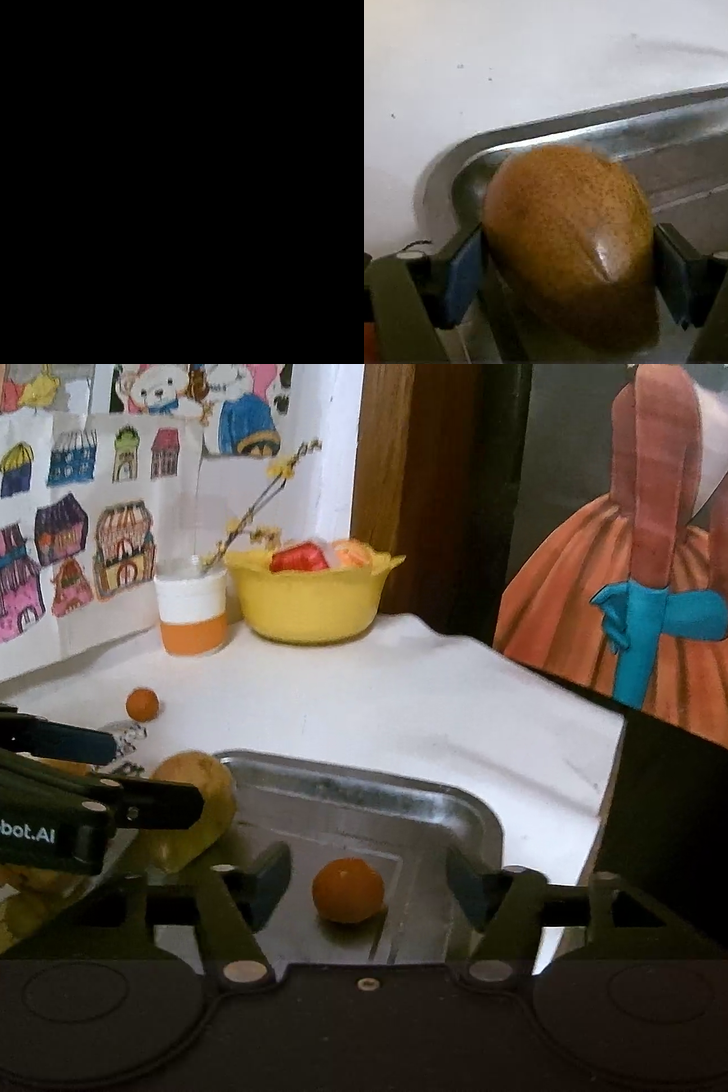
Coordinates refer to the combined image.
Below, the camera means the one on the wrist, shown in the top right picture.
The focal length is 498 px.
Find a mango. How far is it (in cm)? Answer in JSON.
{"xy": [571, 242], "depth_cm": 12.4}
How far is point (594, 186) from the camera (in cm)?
13.3
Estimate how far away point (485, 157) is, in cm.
20.9
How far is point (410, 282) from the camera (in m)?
0.09
